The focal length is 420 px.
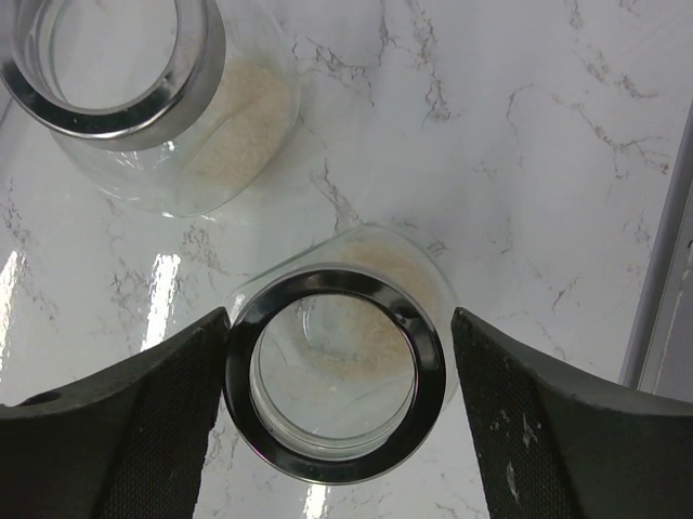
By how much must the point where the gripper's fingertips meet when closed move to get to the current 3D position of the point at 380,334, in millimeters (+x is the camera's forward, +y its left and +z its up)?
(79, -21, -19)

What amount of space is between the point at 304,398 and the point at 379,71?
18.3 cm

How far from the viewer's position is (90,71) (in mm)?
233

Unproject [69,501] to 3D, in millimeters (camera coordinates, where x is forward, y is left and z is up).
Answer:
(65, 43, -38)

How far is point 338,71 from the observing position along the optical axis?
22.7cm

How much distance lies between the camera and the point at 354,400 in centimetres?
23.2

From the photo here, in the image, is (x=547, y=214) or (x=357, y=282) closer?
(x=357, y=282)

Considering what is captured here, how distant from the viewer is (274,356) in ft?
0.762

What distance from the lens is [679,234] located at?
0.787 feet

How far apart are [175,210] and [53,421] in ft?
0.617

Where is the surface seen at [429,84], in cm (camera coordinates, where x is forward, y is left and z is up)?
(22.6, -4.5, 9.4)

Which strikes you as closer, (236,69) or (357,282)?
(357,282)

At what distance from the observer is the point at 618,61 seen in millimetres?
221

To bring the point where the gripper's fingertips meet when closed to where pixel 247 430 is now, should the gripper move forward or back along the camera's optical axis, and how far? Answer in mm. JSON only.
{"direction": "back", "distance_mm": 23}

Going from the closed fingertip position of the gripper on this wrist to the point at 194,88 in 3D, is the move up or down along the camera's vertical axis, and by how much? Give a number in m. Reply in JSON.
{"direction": "up", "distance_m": 0.073}

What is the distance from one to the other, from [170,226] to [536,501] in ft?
0.699

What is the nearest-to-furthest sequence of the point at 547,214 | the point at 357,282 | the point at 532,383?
the point at 532,383
the point at 357,282
the point at 547,214

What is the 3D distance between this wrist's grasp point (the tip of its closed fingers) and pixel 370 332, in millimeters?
83

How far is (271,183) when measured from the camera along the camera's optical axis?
9.10 inches

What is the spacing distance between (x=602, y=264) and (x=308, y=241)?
0.522 feet

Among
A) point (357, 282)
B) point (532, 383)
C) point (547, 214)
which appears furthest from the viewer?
point (547, 214)

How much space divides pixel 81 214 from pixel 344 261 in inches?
5.93

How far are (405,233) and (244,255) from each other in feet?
0.292

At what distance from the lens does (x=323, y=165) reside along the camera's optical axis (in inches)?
9.03

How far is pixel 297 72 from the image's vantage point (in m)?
0.228

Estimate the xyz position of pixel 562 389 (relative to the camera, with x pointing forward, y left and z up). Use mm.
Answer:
(78, -40, -24)
